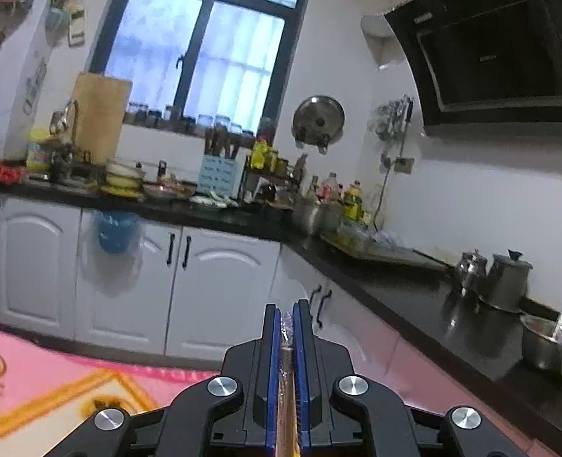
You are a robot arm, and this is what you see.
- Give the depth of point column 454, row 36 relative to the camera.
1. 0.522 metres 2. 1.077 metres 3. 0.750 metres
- 2
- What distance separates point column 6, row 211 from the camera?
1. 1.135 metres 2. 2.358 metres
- 1
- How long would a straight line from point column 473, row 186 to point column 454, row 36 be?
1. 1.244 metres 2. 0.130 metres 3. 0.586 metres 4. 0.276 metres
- 3
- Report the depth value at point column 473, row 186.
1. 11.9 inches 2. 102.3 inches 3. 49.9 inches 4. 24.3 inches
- 3
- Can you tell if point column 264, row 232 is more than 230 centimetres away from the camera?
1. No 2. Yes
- 1
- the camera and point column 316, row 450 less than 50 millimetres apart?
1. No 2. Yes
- 1
